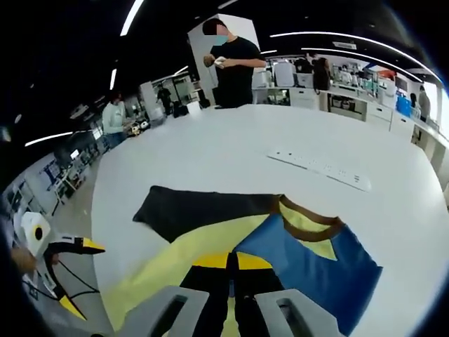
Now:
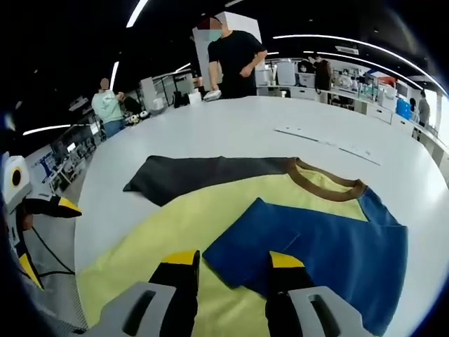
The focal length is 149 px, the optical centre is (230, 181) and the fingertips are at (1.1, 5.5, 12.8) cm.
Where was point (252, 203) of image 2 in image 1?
[238, 245]
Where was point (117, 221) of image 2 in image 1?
[132, 250]
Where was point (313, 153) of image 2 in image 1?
[301, 183]
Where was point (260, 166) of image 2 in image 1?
[248, 204]
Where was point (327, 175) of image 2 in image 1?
[307, 215]
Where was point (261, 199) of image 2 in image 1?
[245, 241]
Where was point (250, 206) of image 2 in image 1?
[235, 247]
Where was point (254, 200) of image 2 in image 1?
[239, 242]
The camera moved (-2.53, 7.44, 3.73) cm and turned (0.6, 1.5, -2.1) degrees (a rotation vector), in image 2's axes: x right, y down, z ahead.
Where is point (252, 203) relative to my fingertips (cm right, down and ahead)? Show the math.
Same point in image 1: (238, 245)
Lens distortion: too large to triangulate
Depth by eye ≈ 18.2 cm
Right of the camera = (x − centre x) × depth ÷ focal length = (252 − 230) × 18.2 ÷ 149 = 2.7 cm
Down from the camera = (y − centre y) × depth ÷ focal length = (203 − 181) × 18.2 ÷ 149 = 2.7 cm
Offset = (right, down, depth) − fingertips = (2.7, 2.7, 18.2) − (1.1, 5.5, 12.8) = (1.6, -2.8, 5.4) cm
Would the fingertips close on that exact spot? no
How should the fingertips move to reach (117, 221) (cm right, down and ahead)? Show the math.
Same point in image 1: (132, 250)
Lens distortion: too large to triangulate
Depth by eye ≈ 20.2 cm
Right of the camera ≈ -20.0 cm
Down from the camera ≈ 7.2 cm
Offset = (right, down, depth) − fingertips = (-20.0, 7.2, 20.2) − (1.1, 5.5, 12.8) = (-21.1, 1.7, 7.4) cm
Would the fingertips close on that exact spot? no
